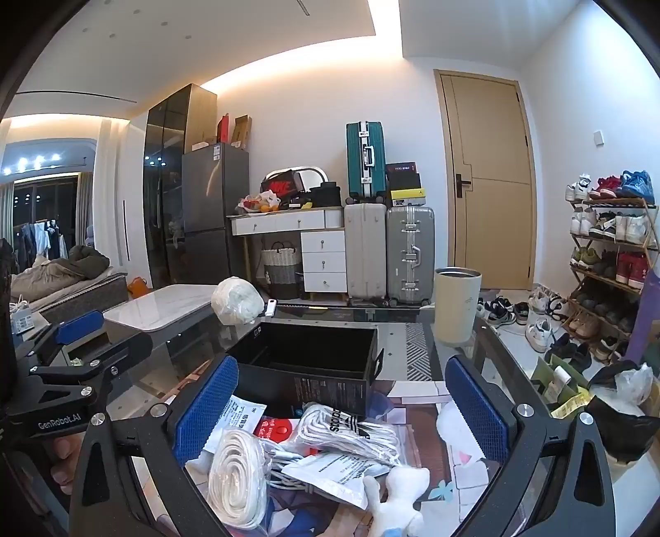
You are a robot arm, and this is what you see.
In this photo, of pixel [163, 213] and the flat white printed pouch at [334, 471], the one closer to the camera is the flat white printed pouch at [334, 471].
The 3D distance between the white plush toy at [396, 496] and pixel [236, 145] comes to 2.74 m.
The photo places pixel [350, 239] at a depth of 1.78 m.
Measured in 3D, the distance from the flat white printed pouch at [334, 471] to pixel [270, 203] is 2.01 m.
Pixel [284, 452] is at a depth of 0.18 m.
